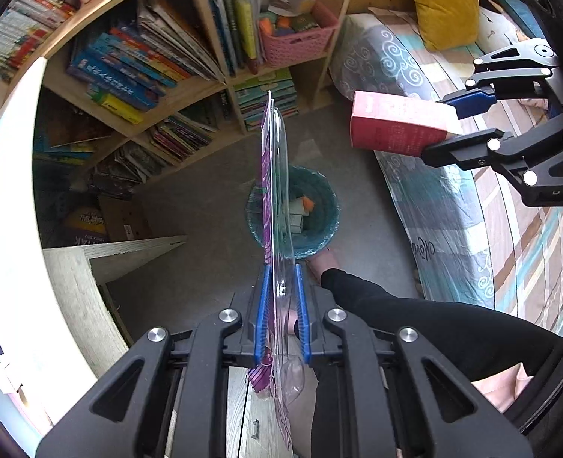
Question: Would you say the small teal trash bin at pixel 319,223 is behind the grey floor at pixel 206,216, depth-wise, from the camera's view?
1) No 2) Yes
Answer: 1

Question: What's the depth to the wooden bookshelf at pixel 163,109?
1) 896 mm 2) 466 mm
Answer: 2

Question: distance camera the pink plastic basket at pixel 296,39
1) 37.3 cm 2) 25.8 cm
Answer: 1

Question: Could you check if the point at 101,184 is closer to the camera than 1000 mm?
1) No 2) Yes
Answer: 2

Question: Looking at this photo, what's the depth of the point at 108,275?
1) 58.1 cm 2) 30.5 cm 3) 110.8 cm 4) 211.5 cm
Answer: 1

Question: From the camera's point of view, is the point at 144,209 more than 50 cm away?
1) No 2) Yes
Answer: 2

